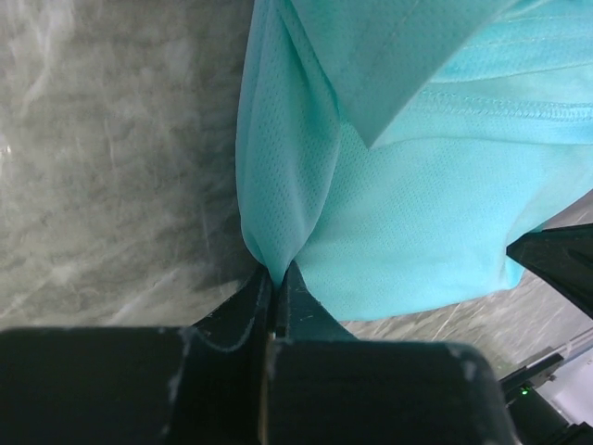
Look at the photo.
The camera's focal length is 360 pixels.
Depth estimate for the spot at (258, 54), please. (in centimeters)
10.1 cm.
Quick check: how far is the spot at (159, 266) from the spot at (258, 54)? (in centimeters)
7.8 cm.
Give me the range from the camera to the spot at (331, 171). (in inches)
5.1 in.
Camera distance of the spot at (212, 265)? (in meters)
0.140 m.
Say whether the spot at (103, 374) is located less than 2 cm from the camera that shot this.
No.
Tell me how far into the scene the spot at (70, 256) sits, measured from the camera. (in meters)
0.112 m.
